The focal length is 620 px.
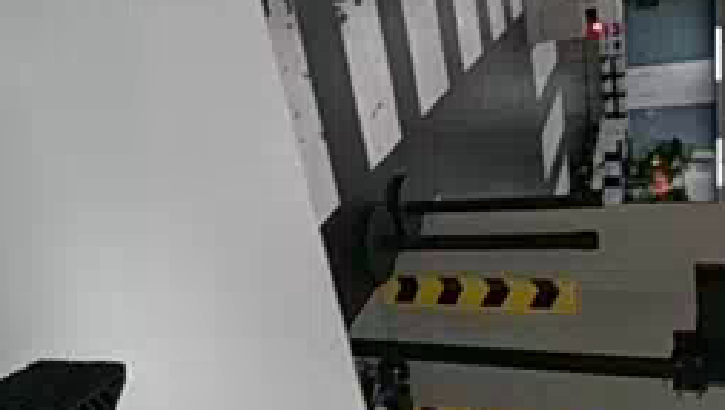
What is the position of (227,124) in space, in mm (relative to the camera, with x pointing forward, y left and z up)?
(526, 115, 69)

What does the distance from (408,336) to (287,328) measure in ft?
7.225

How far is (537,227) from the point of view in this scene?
316.6 cm

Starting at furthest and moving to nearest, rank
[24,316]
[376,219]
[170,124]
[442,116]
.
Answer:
[442,116]
[376,219]
[170,124]
[24,316]

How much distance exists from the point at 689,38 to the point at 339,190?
1302.1cm

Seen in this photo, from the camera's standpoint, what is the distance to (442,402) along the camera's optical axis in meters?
2.784

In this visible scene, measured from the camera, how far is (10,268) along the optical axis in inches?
13.66

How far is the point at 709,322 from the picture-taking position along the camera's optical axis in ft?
4.915

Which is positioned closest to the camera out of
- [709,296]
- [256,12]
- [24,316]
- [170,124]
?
[24,316]

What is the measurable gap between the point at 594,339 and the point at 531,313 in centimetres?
25.2

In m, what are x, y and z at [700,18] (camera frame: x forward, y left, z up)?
(12.630, -7.008, 3.874)

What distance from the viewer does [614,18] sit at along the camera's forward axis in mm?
11509

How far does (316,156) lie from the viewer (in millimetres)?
2214

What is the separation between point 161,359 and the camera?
0.452m

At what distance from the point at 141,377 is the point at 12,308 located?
0.112 meters

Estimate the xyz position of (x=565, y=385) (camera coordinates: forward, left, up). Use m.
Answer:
(2.528, -0.816, -0.725)

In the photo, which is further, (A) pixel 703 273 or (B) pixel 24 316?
(A) pixel 703 273

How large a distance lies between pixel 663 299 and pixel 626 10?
1256.1 cm

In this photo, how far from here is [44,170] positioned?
1.203 ft

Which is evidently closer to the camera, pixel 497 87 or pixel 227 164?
pixel 227 164

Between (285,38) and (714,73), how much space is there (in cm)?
1342.4

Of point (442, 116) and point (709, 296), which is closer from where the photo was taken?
point (709, 296)

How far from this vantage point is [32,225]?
360 millimetres
